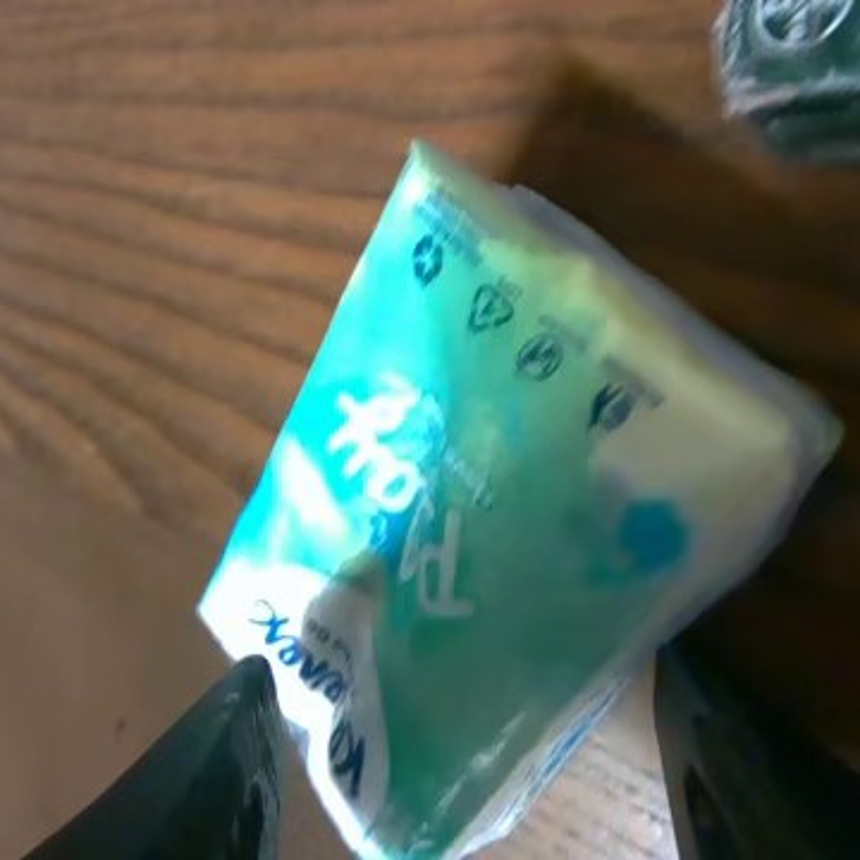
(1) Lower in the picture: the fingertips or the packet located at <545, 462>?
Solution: the fingertips
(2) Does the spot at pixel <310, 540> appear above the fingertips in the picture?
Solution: yes
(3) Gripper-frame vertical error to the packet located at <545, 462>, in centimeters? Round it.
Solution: up by 4 cm
